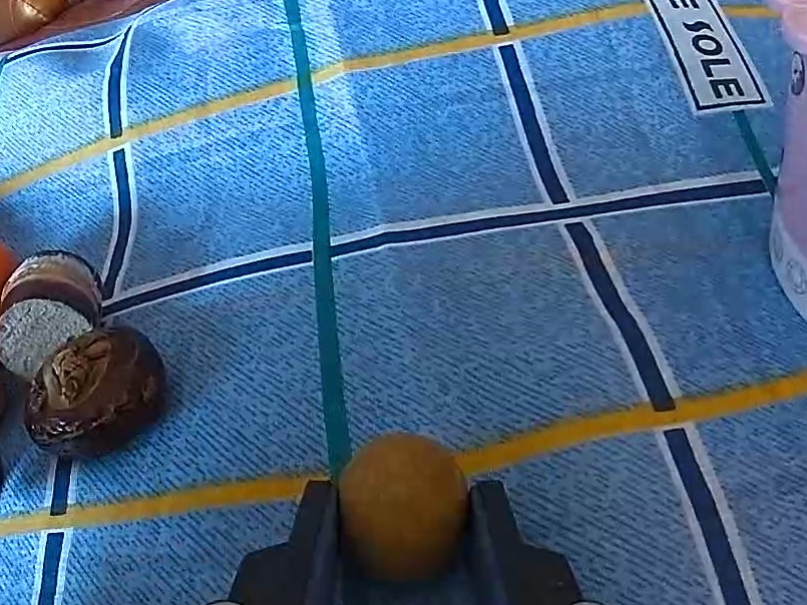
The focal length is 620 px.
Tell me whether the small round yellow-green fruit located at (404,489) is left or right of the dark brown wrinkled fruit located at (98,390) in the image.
right
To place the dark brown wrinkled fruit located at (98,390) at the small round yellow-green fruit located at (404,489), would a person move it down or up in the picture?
down
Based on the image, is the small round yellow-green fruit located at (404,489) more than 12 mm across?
yes
